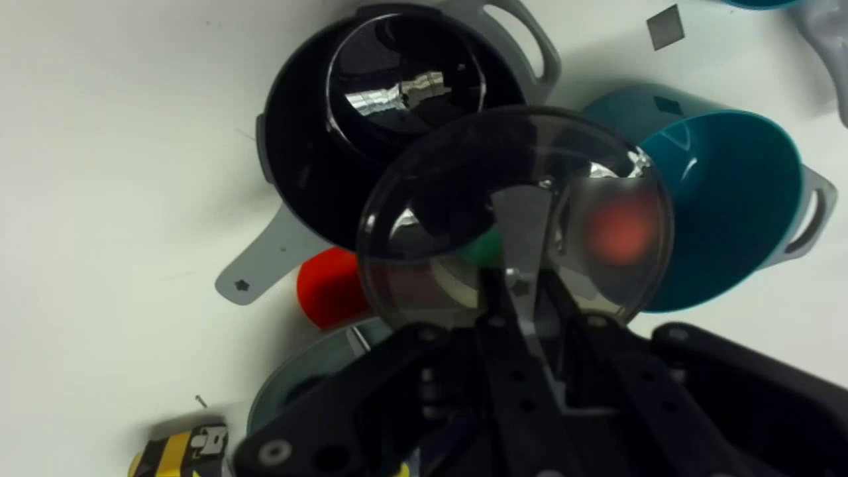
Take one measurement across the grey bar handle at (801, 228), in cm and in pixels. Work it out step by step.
Actual size ≈ 4.7 cm
Endpoints: (788, 260), (823, 178)
Size in the image = √((823 - 788)² + (260 - 178)²) = 89 px
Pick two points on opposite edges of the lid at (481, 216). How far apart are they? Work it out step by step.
Actual size ≈ 10.3 cm
Endpoints: (361, 220), (670, 210)
Size in the image = √((670 - 361)² + (220 - 210)²) = 309 px
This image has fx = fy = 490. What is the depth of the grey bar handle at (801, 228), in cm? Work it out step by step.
Distance = focal length × actual size / size in the image = 490 × 4.7 / 89 = 25.9 cm
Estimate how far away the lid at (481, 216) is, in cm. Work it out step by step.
Distance = focal length × actual size / size in the image = 490 × 10.3 / 309 = 16.3 cm
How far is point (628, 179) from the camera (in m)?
0.157
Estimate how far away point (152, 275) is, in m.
0.319
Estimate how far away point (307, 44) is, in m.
0.179
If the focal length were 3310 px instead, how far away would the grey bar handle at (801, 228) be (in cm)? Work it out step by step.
Distance = focal length × actual size / size in the image = 3310 × 4.7 / 89 = 174.8 cm
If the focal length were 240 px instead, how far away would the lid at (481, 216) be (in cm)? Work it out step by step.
Distance = focal length × actual size / size in the image = 240 × 10.3 / 309 = 8.0 cm
